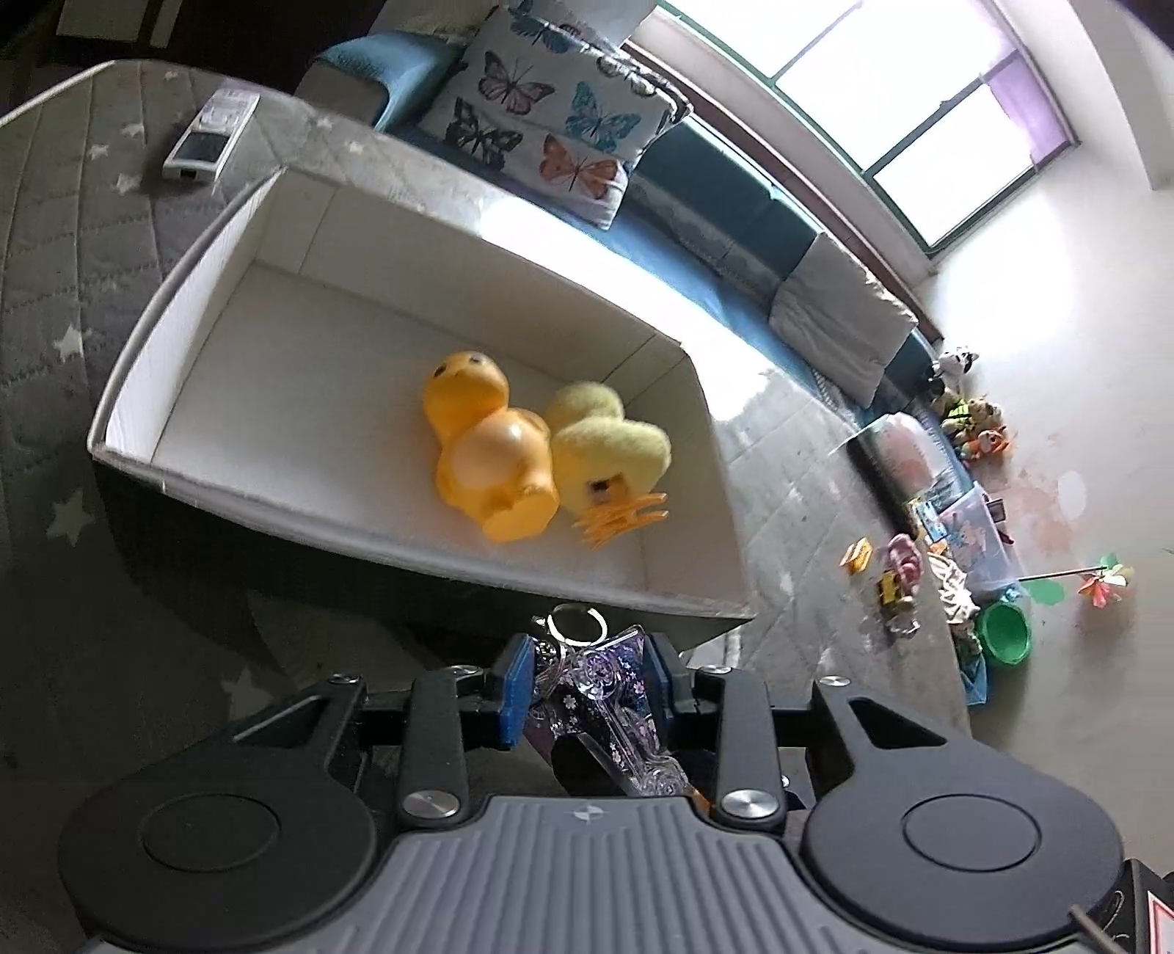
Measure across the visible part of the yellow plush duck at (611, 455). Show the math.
Actual size: about 8.3 cm
Edge pixels: (599, 383), (624, 533)
Apparent size = sqrt((624 - 599)^2 + (533 - 383)^2) = 152 px
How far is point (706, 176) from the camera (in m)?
1.517
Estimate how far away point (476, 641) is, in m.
0.234
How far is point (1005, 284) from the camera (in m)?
1.943
